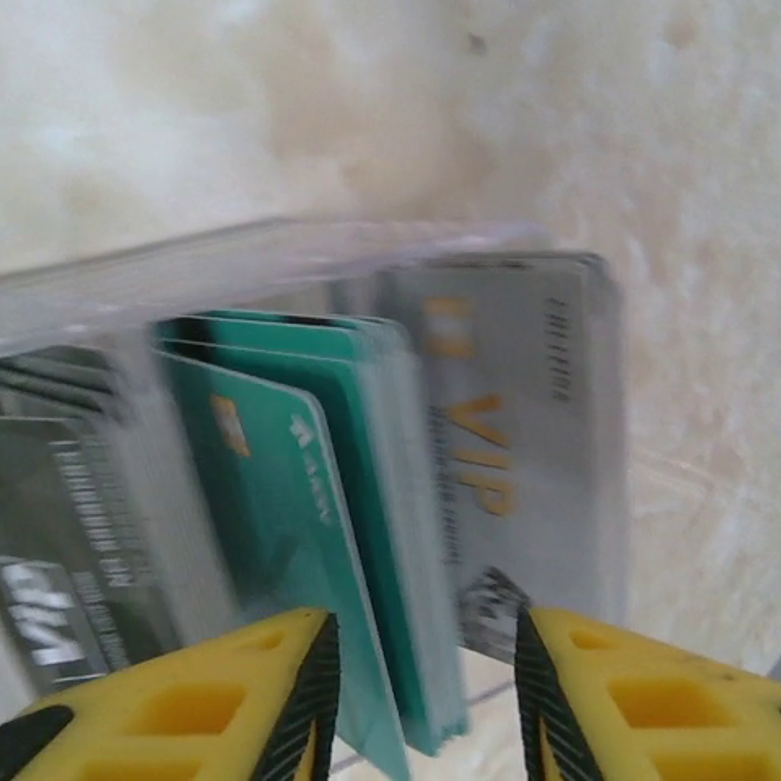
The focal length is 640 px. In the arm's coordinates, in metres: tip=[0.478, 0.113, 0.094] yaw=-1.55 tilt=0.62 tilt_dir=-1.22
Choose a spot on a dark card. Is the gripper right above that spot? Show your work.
Dark card: pixel (36, 555)
Going straight down, the gripper lands at: (377, 592)
Offset right in the picture ~ -0.046 m
Offset up in the picture ~ 0.007 m
Picture right, in the arm's axes = (cos(yaw), sin(yaw)) = (cos(-1.55), sin(-1.55)) = (0.021, -1.000)
Picture up, in the arm's axes = (-sin(yaw), cos(yaw)) = (1.000, 0.021)
Move = offset right * picture right + offset up * picture up = -0.046 * (0.021, -1.000) + 0.007 * (1.000, 0.021) = (0.006, 0.046) m
New position = tip + move = (0.478, 0.113) + (0.006, 0.046) = (0.484, 0.159) m
Distance to move = sqrt(0.006**2 + 0.046**2) = 0.046 m
Lined up (within 0.02 m)? 0.046 >= 0.02, so no
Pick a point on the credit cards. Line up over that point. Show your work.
Credit cards: pixel (296, 490)
Going straight down, the gripper lands at: (377, 592)
Offset right in the picture ~ -0.011 m
Offset up in the picture ~ 0.018 m
Picture right, in the arm's axes = (cos(yaw), sin(yaw)) = (cos(-1.55), sin(-1.55)) = (0.021, -1.000)
Picture up, in the arm's axes = (-sin(yaw), cos(yaw)) = (1.000, 0.021)
Move = offset right * picture right + offset up * picture up = -0.011 * (0.021, -1.000) + 0.018 * (1.000, 0.021) = (0.018, 0.011) m
New position = tip + move = (0.478, 0.113) + (0.018, 0.011) = (0.496, 0.124) m
Distance to move = sqrt(0.018**2 + 0.011**2) = 0.021 m
Lined up before the move (within 0.02 m)? 0.021 >= 0.02, so no
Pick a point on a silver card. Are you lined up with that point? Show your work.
Silver card: pixel (514, 423)
Going straight down, the gripper lands at: (377, 592)
Offset right in the picture ~ 0.029 m
Offset up in the picture ~ 0.023 m
Picture right, in the arm's axes = (cos(yaw), sin(yaw)) = (cos(-1.55), sin(-1.55)) = (0.021, -1.000)
Picture up, in the arm's axes = (-sin(yaw), cos(yaw)) = (1.000, 0.021)
Move = offset right * picture right + offset up * picture up = 0.029 * (0.021, -1.000) + 0.023 * (1.000, 0.021) = (0.024, -0.029) m
New position = tip + move = (0.478, 0.113) + (0.024, -0.029) = (0.502, 0.084) m
Distance to move = sqrt(0.024**2 + (-0.029)**2) = 0.038 m
Lined up (within 0.02 m)? 0.038 >= 0.02, so no
